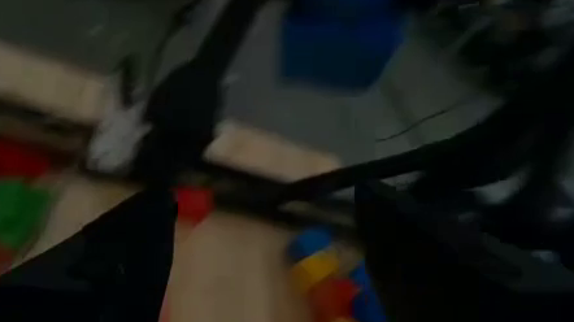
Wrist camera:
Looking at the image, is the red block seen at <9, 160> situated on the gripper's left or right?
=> Left.
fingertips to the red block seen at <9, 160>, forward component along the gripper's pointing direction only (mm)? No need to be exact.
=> 291 millimetres.
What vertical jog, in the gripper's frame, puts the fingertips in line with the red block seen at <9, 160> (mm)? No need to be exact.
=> 122 millimetres down.
